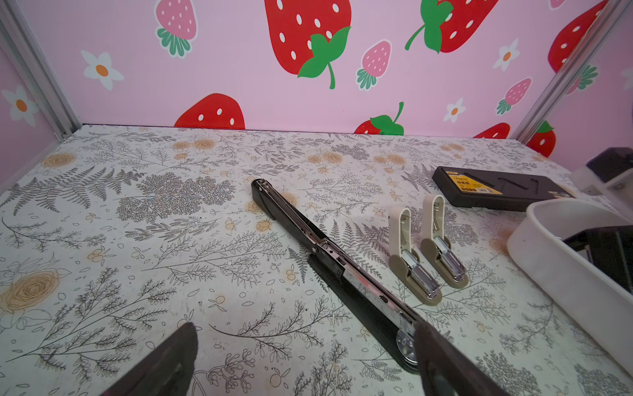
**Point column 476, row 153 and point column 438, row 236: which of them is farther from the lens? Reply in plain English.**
It's point column 476, row 153.

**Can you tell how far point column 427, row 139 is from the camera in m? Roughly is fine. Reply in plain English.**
It's roughly 0.59 meters from the lens.

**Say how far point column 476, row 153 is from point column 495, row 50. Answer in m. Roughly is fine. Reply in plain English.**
About 0.23 meters, straight-line.

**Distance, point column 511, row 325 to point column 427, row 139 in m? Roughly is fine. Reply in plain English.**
Roughly 0.46 meters.

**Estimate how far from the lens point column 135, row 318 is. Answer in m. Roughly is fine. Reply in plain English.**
0.21 meters or so.

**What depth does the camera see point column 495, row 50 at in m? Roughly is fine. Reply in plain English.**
Roughly 0.54 meters.

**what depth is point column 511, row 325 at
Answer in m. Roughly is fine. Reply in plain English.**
Somewhere near 0.25 meters.

